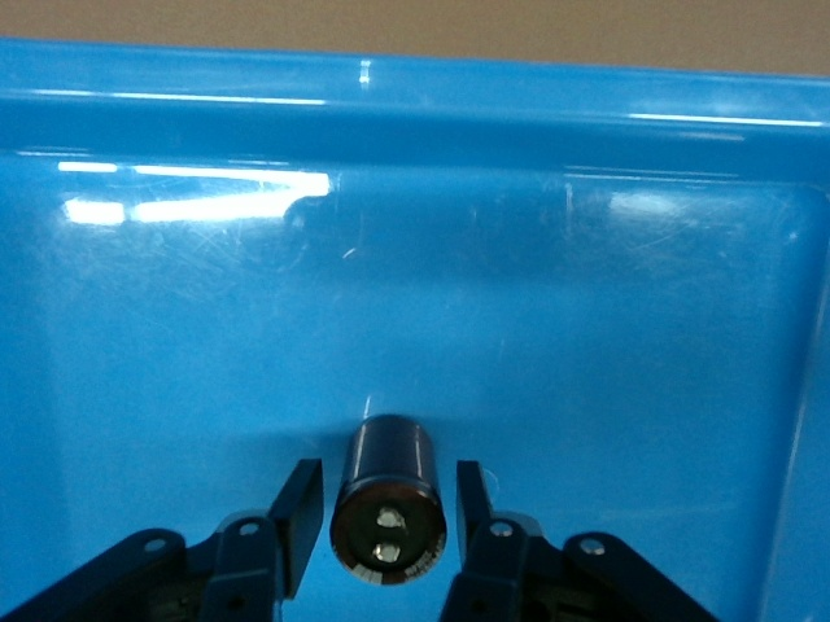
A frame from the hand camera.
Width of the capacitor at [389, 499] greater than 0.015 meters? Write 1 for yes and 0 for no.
1
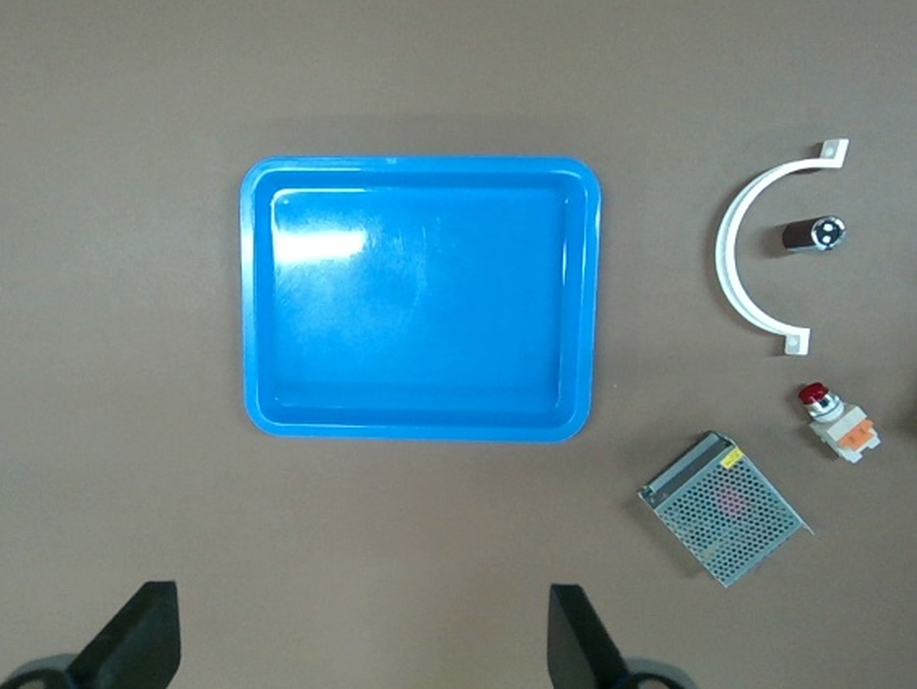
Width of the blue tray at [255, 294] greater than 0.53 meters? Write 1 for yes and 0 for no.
0
